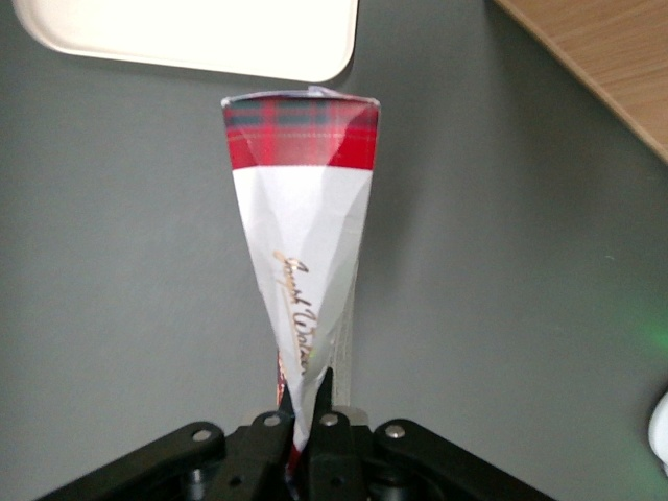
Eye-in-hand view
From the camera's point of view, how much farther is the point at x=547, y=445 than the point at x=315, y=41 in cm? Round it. 15 cm
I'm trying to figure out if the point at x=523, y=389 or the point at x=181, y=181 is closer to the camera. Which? the point at x=181, y=181
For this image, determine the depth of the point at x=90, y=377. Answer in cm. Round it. 41 cm
